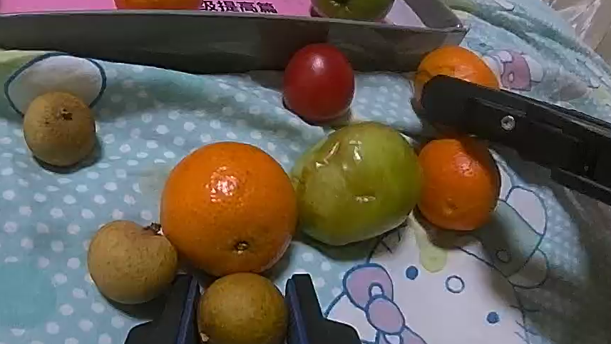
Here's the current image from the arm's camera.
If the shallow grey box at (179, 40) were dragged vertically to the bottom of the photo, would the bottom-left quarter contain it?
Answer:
yes
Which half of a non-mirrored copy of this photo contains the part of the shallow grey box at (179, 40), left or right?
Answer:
left
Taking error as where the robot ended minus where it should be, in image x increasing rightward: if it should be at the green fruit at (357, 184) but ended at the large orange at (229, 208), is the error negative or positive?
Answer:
negative
